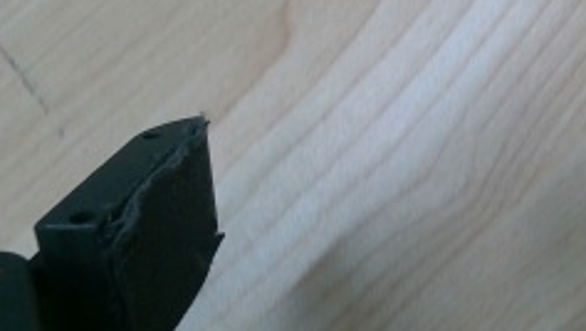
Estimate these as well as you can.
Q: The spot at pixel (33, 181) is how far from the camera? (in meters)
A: roughly 0.155 m
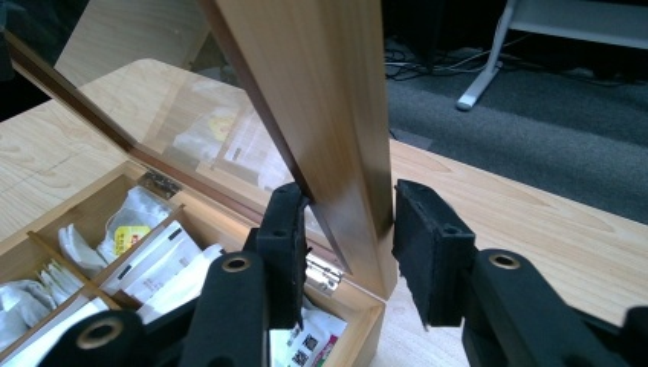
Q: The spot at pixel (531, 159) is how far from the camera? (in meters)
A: roughly 1.291 m
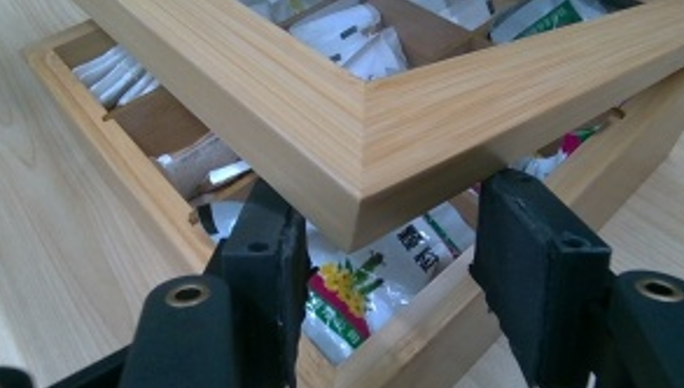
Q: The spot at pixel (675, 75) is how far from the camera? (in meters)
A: roughly 0.196 m
